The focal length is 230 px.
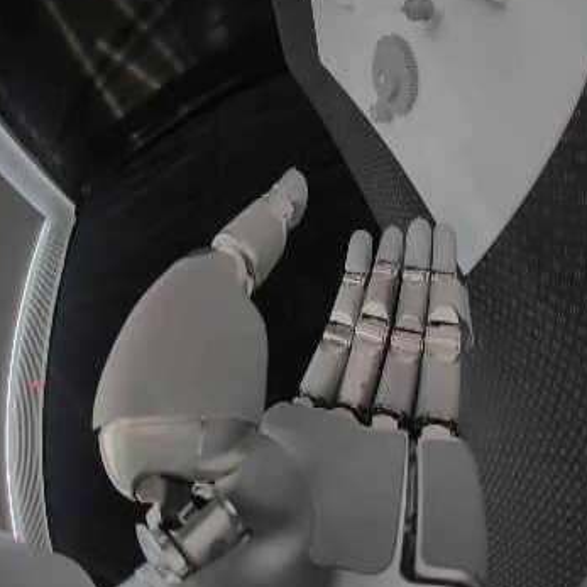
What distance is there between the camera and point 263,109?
1.243 metres

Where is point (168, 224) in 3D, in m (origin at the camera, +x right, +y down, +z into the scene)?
(-0.643, -0.279, 1.046)

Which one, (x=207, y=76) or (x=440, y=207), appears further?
(x=207, y=76)

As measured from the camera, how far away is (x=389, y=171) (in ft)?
0.860

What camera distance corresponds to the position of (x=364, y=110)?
0.849 ft

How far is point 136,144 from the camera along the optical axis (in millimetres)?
1419

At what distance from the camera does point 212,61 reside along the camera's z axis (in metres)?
1.140

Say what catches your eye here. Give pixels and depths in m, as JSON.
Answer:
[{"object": "gear", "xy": [391, 73], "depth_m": 0.158}]

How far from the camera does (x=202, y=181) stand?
1.103 meters

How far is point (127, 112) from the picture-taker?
1.196 metres

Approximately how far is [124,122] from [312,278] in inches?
68.39

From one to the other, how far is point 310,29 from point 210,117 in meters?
1.361

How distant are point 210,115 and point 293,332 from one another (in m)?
1.412

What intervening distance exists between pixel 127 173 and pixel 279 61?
1.303 m

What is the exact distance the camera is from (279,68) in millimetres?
1289

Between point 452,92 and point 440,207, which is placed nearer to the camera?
point 452,92

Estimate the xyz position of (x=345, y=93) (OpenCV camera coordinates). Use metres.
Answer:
(0.082, -0.241, 0.290)

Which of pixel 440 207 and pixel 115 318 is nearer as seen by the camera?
pixel 440 207
